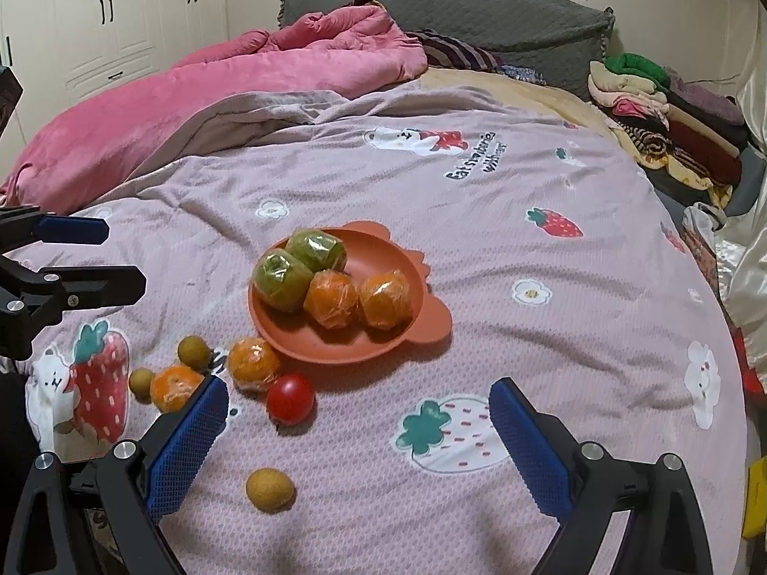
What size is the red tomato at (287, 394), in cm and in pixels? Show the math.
Physical size: about 3.2 cm
Edge pixels: (279, 375), (300, 424)
Apparent size = sqrt((300 - 279)^2 + (424 - 375)^2) = 53 px
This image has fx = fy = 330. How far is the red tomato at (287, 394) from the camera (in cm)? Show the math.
Depth = focal length * physical size / apparent size = 330 * 3.2 / 53 = 19.9 cm
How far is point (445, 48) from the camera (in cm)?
124.2
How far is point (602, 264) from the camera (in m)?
0.280
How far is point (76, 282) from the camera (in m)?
0.099
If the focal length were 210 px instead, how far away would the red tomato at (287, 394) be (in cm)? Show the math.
Depth = focal length * physical size / apparent size = 210 * 3.2 / 53 = 12.7 cm
